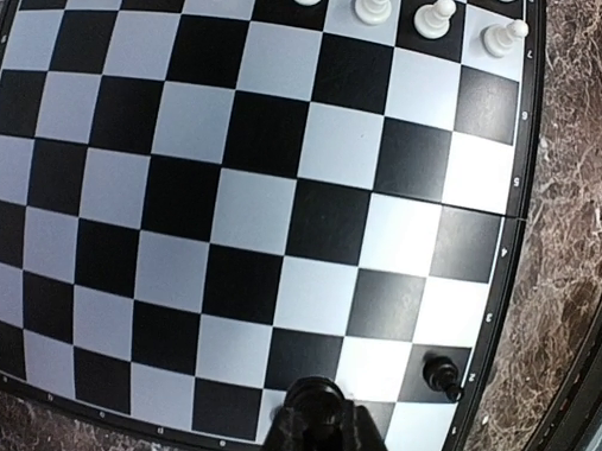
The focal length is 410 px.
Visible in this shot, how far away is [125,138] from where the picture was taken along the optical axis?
0.533ft

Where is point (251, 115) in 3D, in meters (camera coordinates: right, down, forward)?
(-0.021, -0.045, 0.162)

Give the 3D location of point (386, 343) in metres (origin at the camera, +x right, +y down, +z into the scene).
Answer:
(0.038, 0.053, 0.175)

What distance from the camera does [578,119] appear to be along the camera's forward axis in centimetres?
18.2

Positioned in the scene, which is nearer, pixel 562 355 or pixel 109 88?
pixel 109 88

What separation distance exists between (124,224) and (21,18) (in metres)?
0.123

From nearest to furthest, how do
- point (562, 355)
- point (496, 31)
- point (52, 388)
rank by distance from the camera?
point (496, 31) → point (52, 388) → point (562, 355)

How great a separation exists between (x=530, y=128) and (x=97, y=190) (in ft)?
0.653

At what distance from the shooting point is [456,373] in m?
0.171

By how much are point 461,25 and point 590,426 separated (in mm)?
262

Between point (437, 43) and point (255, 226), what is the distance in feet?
0.370

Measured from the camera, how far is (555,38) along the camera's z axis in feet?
0.579

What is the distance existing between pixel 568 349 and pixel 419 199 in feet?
0.454

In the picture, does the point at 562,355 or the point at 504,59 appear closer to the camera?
the point at 504,59

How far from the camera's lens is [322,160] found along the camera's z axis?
6.50 inches

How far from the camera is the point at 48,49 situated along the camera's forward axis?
6.17 inches

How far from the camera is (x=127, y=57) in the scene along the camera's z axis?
6.24 inches

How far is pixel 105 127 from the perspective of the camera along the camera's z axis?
0.162m

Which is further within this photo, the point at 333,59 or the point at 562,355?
the point at 562,355

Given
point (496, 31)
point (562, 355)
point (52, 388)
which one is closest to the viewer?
point (496, 31)

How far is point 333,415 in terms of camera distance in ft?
0.282

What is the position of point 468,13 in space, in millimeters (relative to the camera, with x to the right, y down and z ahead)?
(77, -97, 159)

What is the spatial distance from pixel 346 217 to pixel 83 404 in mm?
162
